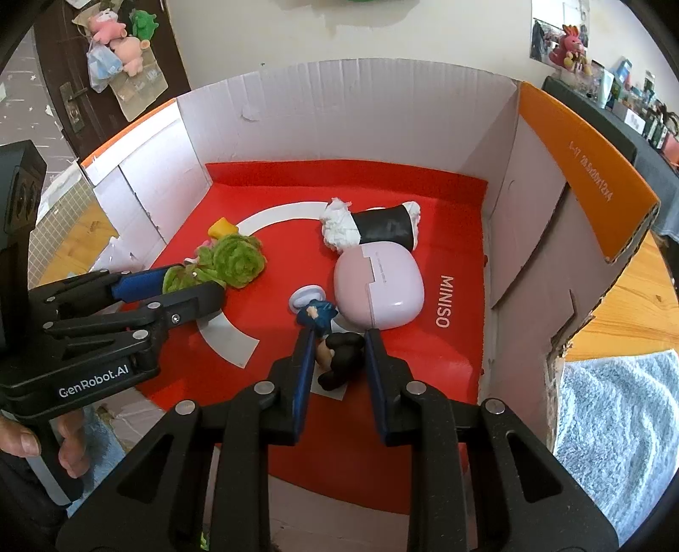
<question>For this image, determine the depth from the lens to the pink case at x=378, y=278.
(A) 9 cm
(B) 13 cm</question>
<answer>B</answer>
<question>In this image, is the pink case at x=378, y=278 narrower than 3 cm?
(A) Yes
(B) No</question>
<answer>B</answer>
